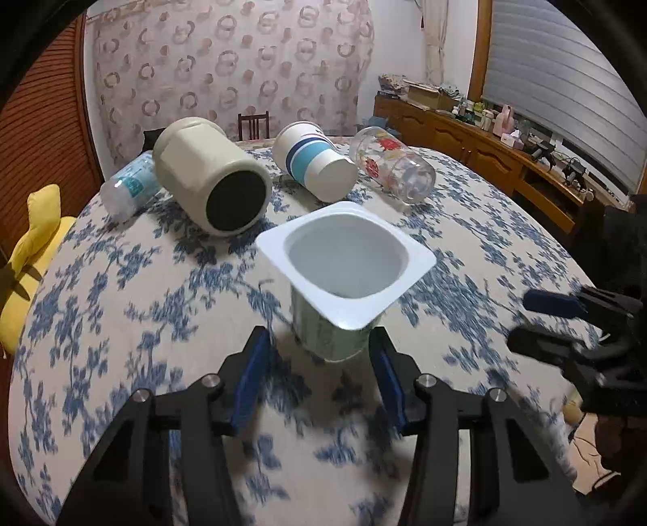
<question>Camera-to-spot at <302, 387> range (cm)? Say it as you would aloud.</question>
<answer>Twelve centimetres.</answer>
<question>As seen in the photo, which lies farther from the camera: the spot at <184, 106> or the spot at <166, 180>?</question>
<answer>The spot at <184, 106>.</answer>
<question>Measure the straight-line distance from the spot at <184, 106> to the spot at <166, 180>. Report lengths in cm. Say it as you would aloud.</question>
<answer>One hundred eighty-eight centimetres.</answer>
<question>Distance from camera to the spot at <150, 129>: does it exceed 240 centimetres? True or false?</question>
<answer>False.</answer>
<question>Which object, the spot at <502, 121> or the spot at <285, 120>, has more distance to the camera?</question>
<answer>The spot at <285, 120>.</answer>
